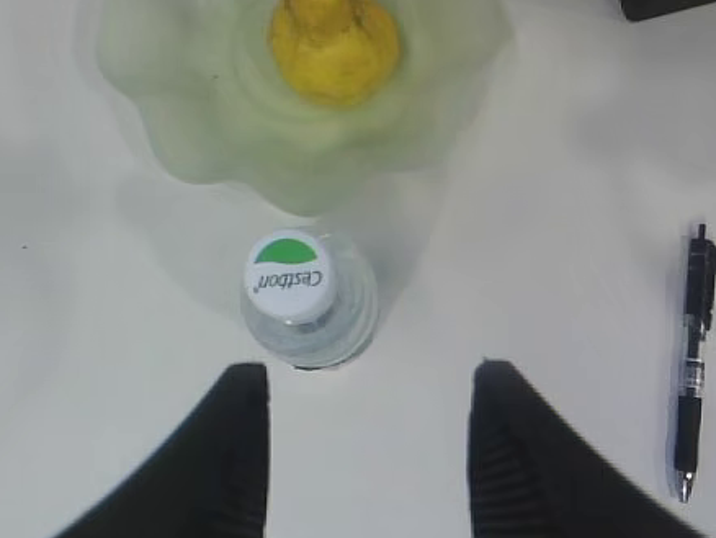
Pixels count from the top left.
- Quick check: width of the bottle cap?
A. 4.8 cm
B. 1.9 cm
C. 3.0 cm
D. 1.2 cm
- C
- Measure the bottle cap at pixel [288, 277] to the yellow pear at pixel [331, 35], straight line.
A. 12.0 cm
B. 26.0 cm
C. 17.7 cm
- C
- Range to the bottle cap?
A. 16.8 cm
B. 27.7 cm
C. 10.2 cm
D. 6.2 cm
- B
